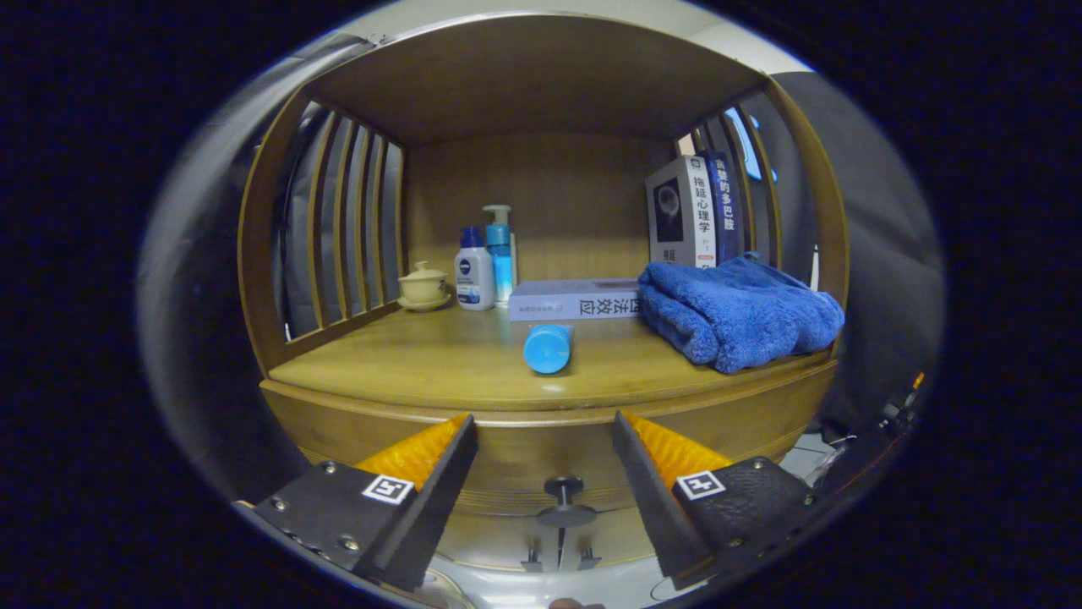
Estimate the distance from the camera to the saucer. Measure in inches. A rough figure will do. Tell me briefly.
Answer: That's 15 inches.
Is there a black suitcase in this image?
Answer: no
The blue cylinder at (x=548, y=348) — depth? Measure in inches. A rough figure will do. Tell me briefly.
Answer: Roughly 7 inches from the viewpoint.
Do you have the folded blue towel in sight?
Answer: yes
